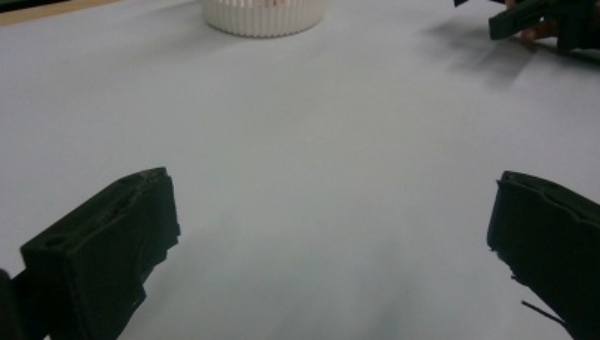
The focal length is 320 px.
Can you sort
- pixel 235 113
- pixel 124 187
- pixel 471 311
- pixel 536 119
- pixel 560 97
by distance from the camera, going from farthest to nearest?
pixel 560 97
pixel 536 119
pixel 235 113
pixel 471 311
pixel 124 187

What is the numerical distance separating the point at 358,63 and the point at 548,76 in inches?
7.89

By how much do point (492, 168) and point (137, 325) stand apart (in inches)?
9.03

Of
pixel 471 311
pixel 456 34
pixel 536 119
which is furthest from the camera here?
pixel 456 34

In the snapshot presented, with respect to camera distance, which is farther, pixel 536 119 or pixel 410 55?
pixel 410 55

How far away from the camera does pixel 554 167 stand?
229mm

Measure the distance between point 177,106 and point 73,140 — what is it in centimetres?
7.1

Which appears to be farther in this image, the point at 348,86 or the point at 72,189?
the point at 348,86

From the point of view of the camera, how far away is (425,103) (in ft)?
0.90

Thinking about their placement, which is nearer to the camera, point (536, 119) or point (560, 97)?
point (536, 119)

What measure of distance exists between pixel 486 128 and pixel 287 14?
0.710 ft

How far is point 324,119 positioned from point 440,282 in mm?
138

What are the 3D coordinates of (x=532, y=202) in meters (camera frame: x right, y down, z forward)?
(0.053, 0.007, 0.073)

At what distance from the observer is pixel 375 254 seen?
0.17m

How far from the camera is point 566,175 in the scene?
22.3cm

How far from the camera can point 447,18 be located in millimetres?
428

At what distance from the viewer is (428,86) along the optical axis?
0.29m

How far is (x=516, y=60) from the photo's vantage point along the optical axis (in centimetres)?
35.2

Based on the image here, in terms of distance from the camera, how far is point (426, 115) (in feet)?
0.86

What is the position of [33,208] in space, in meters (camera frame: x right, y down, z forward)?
(-0.141, 0.020, 0.169)

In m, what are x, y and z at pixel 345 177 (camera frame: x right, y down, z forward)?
(0.029, 0.005, 0.204)

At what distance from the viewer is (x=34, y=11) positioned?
391mm

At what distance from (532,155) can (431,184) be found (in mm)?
94
